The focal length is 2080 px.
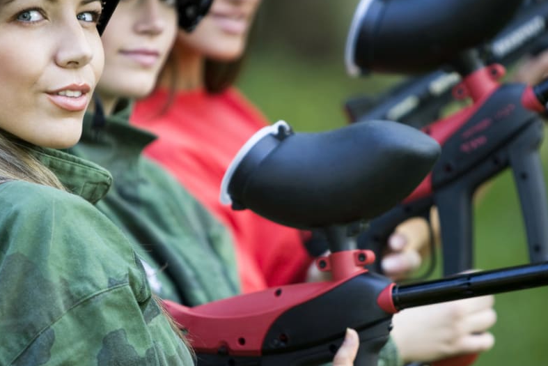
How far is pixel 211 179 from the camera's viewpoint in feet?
19.4

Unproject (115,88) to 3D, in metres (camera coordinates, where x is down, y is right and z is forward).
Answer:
(-0.22, -0.37, 4.83)

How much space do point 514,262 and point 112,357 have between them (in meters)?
9.35

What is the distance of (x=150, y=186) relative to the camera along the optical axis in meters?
5.02

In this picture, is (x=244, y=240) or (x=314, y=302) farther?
(x=244, y=240)

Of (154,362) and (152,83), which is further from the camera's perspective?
(152,83)

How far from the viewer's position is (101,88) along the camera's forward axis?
485 centimetres

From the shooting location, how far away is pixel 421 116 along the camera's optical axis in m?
6.49

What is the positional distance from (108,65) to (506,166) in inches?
43.5

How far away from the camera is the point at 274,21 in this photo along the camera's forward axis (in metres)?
16.9

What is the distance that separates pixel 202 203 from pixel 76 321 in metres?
2.54

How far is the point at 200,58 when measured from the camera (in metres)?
6.69

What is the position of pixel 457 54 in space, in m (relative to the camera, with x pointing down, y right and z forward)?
(-0.34, 0.48, 5.43)

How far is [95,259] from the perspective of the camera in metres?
3.00

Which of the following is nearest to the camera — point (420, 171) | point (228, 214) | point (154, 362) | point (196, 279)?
point (154, 362)

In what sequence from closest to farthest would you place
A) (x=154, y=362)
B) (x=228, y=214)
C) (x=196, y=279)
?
(x=154, y=362), (x=196, y=279), (x=228, y=214)

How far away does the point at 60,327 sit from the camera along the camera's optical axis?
113 inches

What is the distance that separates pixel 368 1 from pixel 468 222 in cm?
63

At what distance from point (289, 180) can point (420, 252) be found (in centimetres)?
257

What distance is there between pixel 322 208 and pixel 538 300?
7.73m

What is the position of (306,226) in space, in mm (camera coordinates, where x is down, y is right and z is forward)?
(84, 61, 3985)

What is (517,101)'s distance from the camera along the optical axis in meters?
5.19

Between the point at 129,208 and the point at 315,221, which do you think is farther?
the point at 129,208
